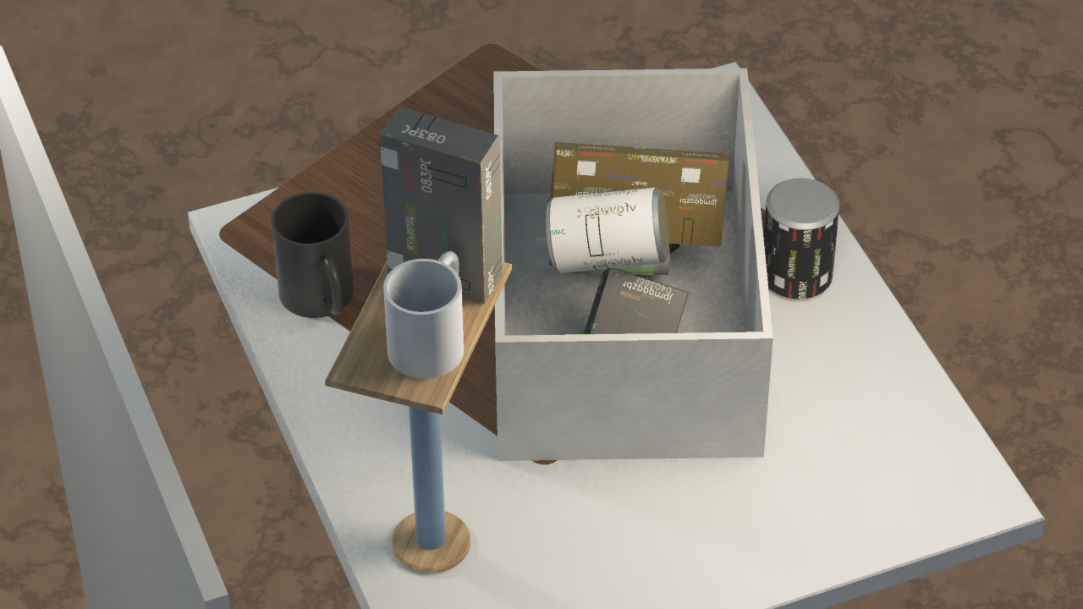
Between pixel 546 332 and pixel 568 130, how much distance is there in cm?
22.4

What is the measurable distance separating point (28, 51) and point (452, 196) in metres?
2.25

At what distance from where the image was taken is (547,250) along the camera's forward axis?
2943mm

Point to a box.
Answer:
(443, 197)

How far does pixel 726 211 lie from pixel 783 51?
154.0 cm

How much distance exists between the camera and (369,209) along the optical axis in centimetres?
308.4

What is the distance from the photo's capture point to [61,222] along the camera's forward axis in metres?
2.68

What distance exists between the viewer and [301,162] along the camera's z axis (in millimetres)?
4402

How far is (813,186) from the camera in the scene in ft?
9.67

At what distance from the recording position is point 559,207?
2815mm

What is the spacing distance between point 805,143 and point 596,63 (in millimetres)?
366

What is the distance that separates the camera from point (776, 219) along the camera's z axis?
2919 millimetres

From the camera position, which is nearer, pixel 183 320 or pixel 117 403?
pixel 117 403

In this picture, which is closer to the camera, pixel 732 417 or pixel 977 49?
pixel 732 417

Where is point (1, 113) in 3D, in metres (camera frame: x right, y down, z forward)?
(-0.527, -0.186, 2.833)

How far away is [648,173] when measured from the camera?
2903 mm

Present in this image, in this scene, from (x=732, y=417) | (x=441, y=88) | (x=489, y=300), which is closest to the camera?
(x=489, y=300)

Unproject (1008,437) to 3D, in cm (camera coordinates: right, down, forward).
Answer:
(64.6, 18.4, 401.4)

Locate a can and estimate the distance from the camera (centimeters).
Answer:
[607, 230], 279.6 centimeters
